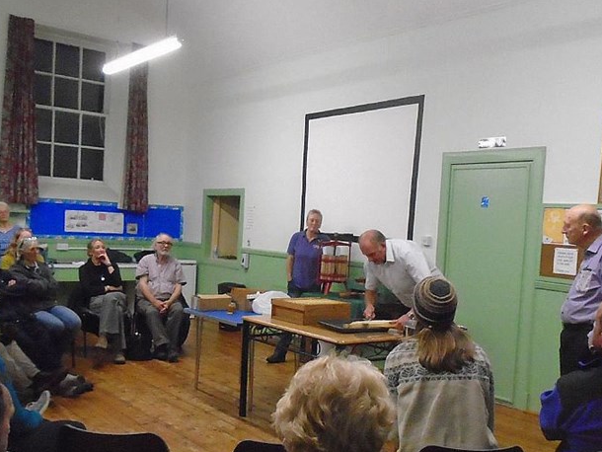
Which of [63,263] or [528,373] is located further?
[63,263]

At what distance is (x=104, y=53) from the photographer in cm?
876

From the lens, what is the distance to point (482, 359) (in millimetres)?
2207

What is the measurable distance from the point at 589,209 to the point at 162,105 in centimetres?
664

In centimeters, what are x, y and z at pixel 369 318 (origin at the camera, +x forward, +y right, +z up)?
(431, 48, -64)

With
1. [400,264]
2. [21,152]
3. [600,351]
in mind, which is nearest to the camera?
[600,351]

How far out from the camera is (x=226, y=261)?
863 cm

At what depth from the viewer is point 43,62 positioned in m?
8.34

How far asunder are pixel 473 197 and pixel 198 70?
5.19 m

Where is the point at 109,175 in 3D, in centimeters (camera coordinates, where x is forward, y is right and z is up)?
(872, -258, 68)

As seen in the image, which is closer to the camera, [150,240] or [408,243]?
[408,243]

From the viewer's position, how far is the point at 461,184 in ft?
17.9

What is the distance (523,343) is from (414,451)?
307 cm

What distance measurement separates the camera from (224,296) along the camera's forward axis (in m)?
5.30

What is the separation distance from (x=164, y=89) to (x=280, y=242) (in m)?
3.00

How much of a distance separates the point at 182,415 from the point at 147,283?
7.11ft

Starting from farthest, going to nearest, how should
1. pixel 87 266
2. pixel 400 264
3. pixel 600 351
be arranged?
pixel 87 266, pixel 400 264, pixel 600 351

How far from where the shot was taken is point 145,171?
8.81m

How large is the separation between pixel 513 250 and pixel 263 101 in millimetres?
4139

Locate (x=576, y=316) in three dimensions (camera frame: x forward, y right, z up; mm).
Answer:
(3750, 1699, -555)

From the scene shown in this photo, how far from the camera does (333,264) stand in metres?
6.56

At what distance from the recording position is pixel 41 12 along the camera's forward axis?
804 centimetres

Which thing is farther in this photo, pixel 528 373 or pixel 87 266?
pixel 87 266
